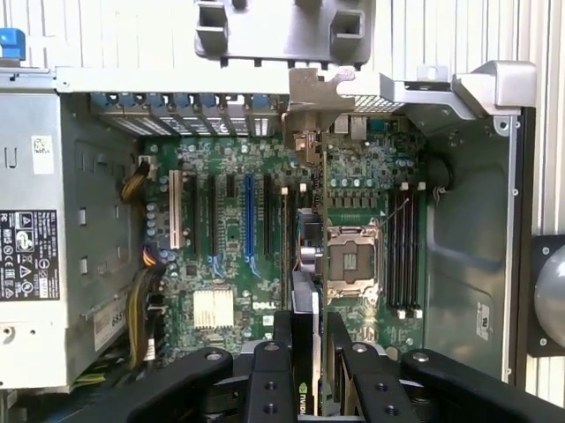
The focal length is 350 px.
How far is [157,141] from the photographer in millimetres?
381

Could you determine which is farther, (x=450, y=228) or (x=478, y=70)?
(x=450, y=228)

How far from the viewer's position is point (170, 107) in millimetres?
276

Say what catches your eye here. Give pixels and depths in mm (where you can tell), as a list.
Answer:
- processor socket (352, 259): 402 mm
- gpu (305, 295)
- motherboard (222, 256): 395 mm

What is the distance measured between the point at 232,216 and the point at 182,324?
137mm

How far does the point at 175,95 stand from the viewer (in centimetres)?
26.0

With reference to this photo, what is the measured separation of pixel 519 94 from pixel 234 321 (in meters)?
0.34

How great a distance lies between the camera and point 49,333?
0.25 meters

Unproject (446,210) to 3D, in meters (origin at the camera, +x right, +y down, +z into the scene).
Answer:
(0.176, -0.005, 0.375)

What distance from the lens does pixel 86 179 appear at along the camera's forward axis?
27.6 cm

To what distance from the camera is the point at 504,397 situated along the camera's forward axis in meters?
0.09

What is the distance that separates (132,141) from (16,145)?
0.441 ft

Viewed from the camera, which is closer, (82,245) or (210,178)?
(82,245)

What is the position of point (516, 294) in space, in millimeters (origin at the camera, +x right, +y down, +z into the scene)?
(177, 61, 262)

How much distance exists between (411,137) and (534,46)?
20.0 cm

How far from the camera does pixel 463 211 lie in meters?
0.34

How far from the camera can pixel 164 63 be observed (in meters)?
0.40

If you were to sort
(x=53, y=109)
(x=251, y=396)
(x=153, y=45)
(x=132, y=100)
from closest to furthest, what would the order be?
(x=251, y=396)
(x=53, y=109)
(x=132, y=100)
(x=153, y=45)
